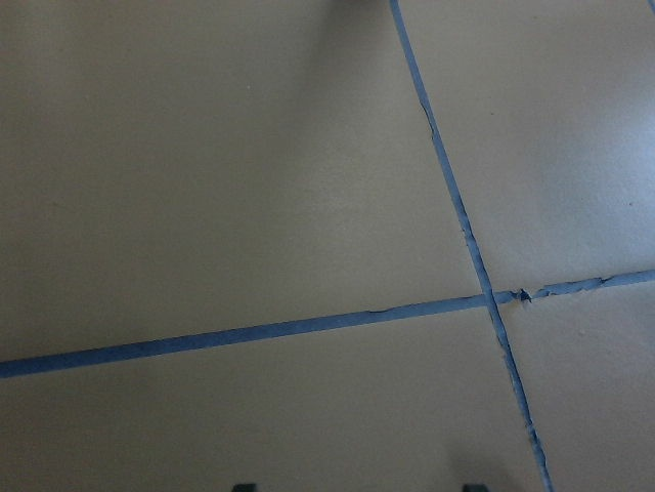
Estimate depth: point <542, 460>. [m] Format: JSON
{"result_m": 0.363}

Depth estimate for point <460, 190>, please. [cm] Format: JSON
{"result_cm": 43.7}

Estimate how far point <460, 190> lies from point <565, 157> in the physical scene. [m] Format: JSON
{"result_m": 0.139}

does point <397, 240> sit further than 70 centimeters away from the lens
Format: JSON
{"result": false}

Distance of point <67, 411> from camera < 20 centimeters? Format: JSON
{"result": false}

